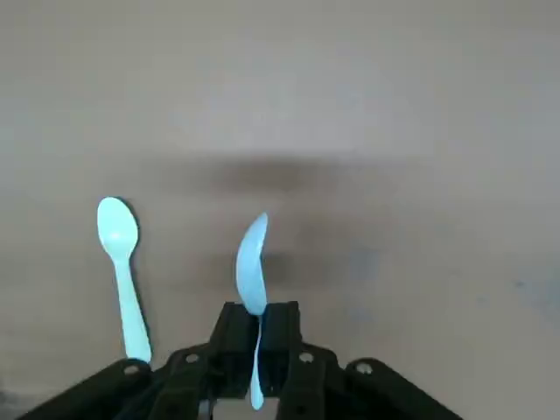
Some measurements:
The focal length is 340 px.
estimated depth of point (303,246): 29.6 cm
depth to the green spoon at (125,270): 29.2 cm
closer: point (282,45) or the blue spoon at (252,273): the blue spoon at (252,273)
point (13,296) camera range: 30.1 cm
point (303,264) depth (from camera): 30.0 cm
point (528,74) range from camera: 27.1 cm
